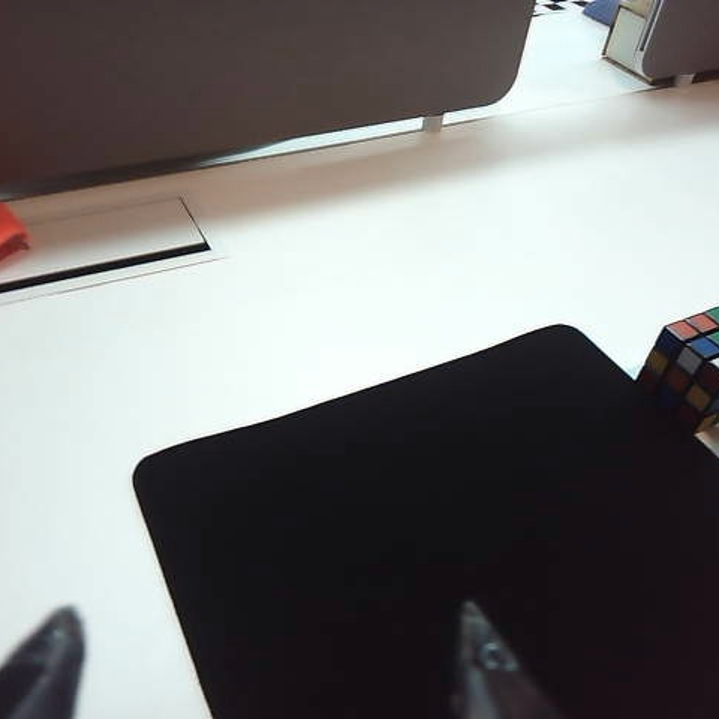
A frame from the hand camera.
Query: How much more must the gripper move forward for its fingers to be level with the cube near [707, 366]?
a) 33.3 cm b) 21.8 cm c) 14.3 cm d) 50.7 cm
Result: a) 33.3 cm
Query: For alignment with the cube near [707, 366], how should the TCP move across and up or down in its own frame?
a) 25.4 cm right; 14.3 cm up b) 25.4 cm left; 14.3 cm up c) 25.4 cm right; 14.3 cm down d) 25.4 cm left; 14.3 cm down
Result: c) 25.4 cm right; 14.3 cm down
